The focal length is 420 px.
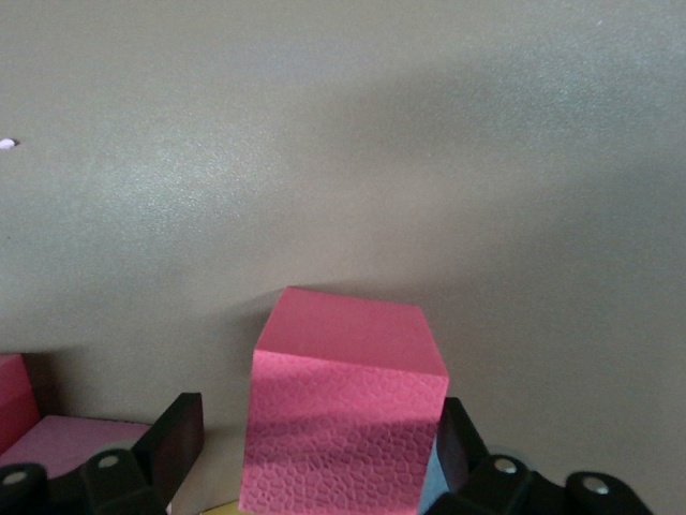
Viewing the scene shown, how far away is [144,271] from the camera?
0.180 metres

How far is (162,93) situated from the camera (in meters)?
0.161

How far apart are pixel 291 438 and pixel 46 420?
0.146 metres

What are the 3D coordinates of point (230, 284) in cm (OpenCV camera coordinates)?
(-5.0, 1.0, 18.0)

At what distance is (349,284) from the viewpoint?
0.179m

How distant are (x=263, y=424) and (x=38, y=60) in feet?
0.528

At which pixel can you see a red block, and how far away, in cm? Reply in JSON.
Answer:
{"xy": [343, 418], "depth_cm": 12.7}

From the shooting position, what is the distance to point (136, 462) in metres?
0.107

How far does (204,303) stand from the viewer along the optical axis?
183 millimetres

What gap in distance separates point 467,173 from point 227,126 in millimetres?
97

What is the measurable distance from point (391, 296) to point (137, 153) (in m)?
0.120

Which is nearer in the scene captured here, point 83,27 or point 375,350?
point 375,350

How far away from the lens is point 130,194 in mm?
171

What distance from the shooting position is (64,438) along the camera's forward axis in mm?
187

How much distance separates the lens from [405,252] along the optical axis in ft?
0.572

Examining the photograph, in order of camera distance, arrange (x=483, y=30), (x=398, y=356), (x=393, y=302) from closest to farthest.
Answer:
(x=398, y=356)
(x=483, y=30)
(x=393, y=302)

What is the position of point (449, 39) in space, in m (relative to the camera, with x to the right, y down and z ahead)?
(0.038, -0.083, 0.153)

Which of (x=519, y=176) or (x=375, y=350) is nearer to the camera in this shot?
(x=375, y=350)
